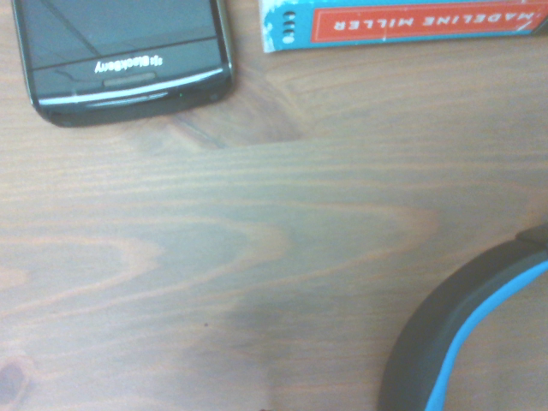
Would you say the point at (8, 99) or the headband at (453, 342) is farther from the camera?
The point at (8, 99).
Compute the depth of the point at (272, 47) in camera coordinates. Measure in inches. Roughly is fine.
6in.
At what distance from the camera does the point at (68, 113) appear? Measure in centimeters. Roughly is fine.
15cm.
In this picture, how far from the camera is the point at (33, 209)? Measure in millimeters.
162mm.
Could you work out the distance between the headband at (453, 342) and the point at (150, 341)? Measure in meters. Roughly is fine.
0.09m.
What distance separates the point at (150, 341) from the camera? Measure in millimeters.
159mm.
